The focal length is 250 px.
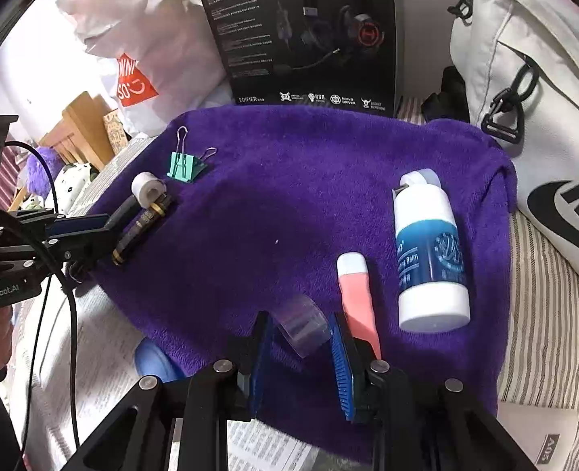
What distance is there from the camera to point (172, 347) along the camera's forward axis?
98mm

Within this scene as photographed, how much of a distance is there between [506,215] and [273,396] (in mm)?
164

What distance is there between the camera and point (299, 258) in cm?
15.1

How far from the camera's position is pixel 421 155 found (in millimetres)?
165

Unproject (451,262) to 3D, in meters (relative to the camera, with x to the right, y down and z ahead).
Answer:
(0.072, 0.011, 0.094)

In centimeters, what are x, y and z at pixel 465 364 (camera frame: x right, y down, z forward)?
(8.2, 5.9, 8.3)

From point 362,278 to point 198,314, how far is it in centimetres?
10.1

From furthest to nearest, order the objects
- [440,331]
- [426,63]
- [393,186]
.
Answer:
[426,63] → [393,186] → [440,331]

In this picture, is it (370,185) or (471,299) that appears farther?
(370,185)

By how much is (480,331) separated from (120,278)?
0.232m

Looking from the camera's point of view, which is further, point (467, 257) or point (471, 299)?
point (467, 257)

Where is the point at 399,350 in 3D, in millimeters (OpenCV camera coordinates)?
(55, 57, 107)

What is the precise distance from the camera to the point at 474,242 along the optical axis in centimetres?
12.5

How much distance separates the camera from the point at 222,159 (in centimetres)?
23.4

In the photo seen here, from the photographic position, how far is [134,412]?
5.0 cm

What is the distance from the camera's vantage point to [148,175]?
0.685 ft

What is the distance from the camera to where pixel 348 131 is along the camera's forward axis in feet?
0.620

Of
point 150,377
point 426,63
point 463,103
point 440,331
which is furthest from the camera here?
point 426,63

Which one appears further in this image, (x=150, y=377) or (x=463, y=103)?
(x=463, y=103)

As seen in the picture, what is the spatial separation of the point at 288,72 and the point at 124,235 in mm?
239

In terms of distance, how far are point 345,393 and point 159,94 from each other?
35.0cm

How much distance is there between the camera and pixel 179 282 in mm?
159

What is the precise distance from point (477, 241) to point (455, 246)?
4.3 centimetres
